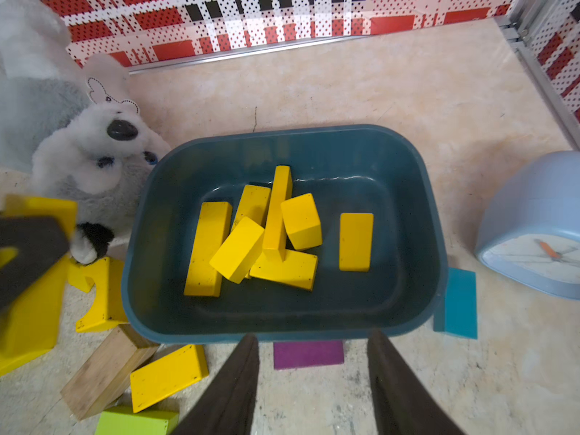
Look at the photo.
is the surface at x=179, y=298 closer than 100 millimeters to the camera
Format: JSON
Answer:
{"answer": false}
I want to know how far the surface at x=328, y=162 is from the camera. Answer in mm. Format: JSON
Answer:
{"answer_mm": 255}
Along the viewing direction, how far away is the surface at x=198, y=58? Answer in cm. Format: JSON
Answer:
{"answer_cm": 42.3}
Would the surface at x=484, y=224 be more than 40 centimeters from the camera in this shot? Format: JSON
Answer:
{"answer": false}
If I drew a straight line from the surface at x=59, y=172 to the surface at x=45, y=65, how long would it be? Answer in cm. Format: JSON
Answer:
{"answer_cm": 10.0}
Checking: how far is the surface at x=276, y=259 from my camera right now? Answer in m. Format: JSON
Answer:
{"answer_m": 0.225}
